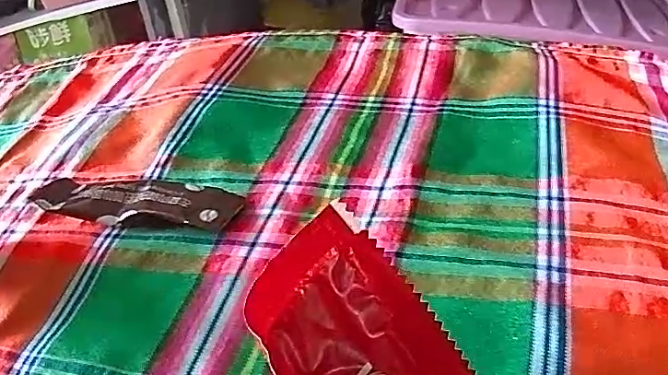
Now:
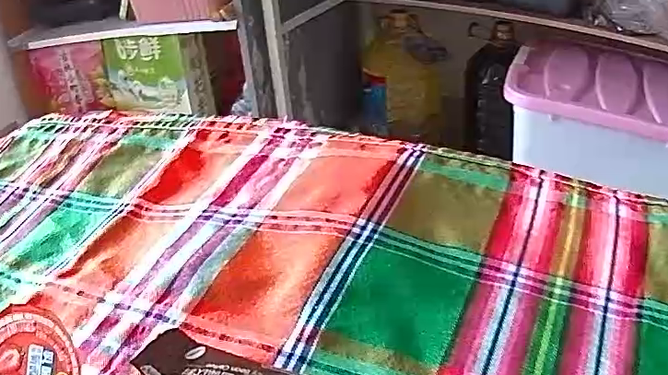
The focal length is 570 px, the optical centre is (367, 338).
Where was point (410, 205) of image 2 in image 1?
[251, 70]
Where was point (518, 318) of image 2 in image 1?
[332, 125]
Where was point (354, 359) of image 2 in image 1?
[197, 170]
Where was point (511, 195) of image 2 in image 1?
[336, 51]
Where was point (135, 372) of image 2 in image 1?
[35, 213]
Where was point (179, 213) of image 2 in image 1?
[73, 116]
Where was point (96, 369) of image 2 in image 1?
[6, 223]
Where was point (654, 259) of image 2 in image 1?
[459, 73]
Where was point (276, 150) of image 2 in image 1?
[149, 59]
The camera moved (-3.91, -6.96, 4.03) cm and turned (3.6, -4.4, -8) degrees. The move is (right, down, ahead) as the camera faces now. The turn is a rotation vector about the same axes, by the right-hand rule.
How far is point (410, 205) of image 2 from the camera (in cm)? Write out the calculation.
In image 1: (251, 70)
Lens distortion: too large to triangulate
Depth ≈ 23.6 cm
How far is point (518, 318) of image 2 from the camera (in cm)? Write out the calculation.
In image 1: (332, 125)
Lens distortion: too large to triangulate
Depth ≈ 19.8 cm
